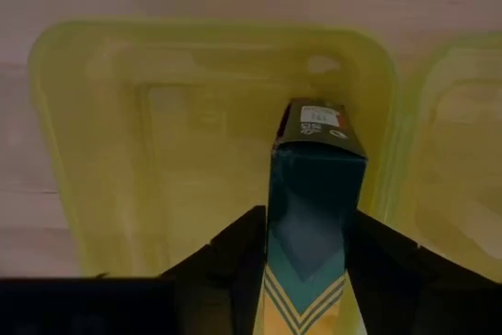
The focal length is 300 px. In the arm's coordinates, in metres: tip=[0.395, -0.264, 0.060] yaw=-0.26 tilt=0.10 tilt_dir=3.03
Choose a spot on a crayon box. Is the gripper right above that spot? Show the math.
Crayon box: pixel (312, 187)
Going straight down, the gripper lands at: (309, 223)
Error right in the picture ≈ 0.001 m
Error up in the picture ≈ 0.023 m
Picture right, in the arm's axes = (cos(yaw), sin(yaw)) = (cos(-0.26), sin(-0.26)) = (0.966, -0.257)
Picture up, in the arm's axes = (-sin(yaw), cos(yaw)) = (0.257, 0.966)
Move = error right × picture right + error up × picture up = 0.001 × (0.966, -0.257) + 0.023 × (0.257, 0.966) = (0.007, 0.022) m
Goal = tip + move = (0.395, -0.264) + (0.007, 0.022) = (0.402, -0.242) m
Length of the move = √(0.007² + 0.022²) = 0.023 m
Lined up (within 0.02 m)? 0.023 ≥ 0.02, so no
